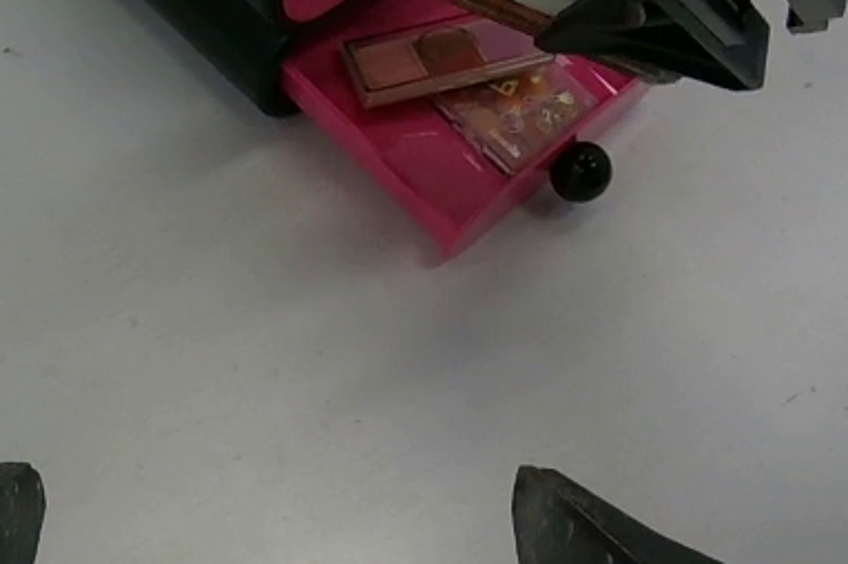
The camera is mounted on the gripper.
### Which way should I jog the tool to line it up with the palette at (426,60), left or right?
right

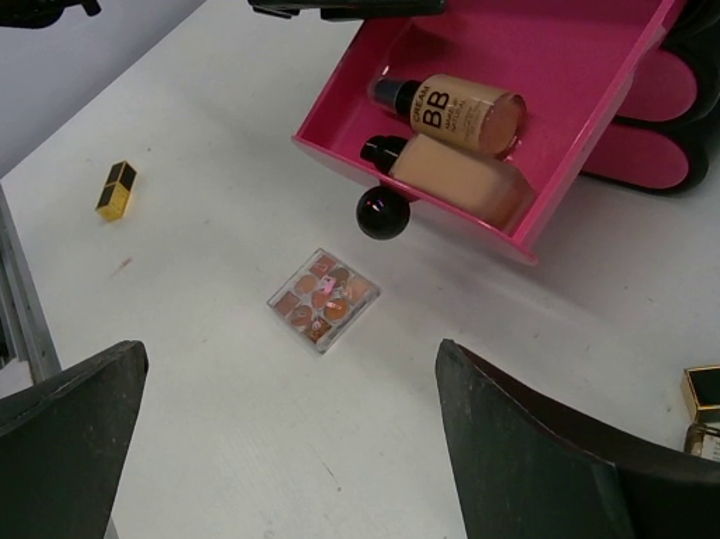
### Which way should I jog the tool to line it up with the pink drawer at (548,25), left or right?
right

